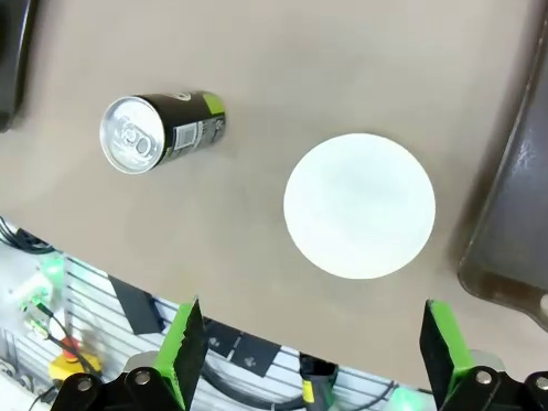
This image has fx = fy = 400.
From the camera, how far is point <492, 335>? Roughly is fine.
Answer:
Approximately 34 centimetres.
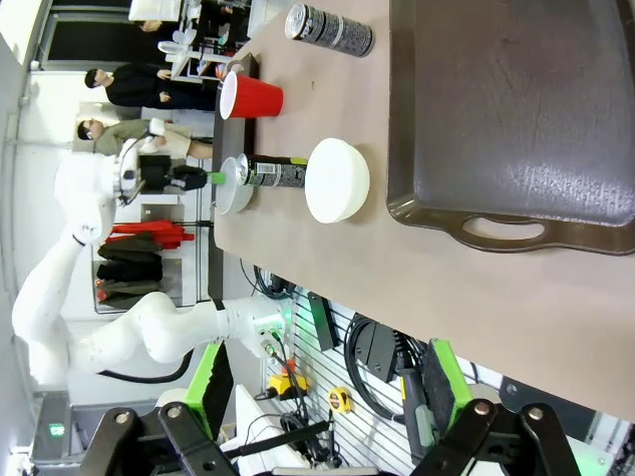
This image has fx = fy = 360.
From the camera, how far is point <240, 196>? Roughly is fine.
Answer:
Approximately 82 centimetres.
